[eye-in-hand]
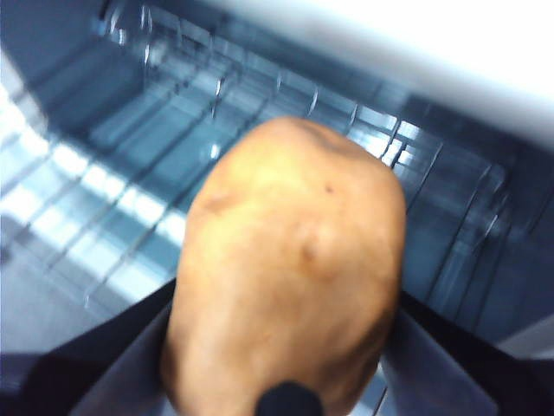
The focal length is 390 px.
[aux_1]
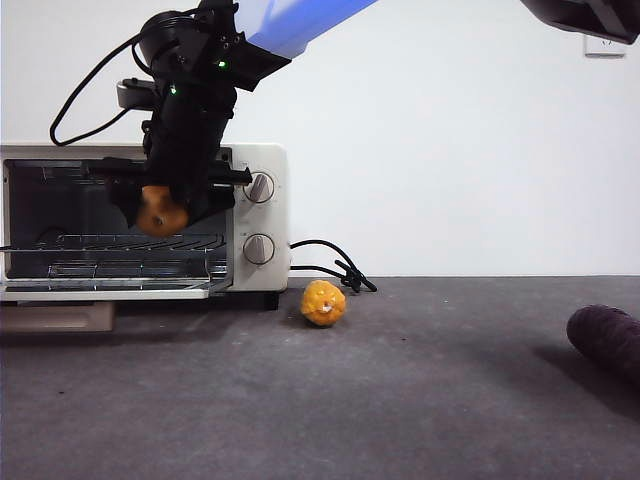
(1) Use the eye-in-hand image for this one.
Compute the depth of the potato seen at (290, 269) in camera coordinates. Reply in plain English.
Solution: It's 78 mm away.
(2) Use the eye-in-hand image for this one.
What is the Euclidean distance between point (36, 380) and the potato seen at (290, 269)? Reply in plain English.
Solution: roughly 45 mm
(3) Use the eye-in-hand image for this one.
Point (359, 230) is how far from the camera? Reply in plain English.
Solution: The camera is 85 mm from point (359, 230).
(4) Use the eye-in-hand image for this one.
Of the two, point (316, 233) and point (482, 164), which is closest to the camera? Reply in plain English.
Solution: Closer: point (316, 233)
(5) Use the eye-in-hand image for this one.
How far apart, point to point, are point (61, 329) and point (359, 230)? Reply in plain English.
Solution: The distance is about 200 mm.
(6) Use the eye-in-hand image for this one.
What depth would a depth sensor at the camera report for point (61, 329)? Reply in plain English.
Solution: I'd estimate 215 mm.
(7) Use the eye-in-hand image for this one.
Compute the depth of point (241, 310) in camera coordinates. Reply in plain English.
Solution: Somewhere near 75 mm.
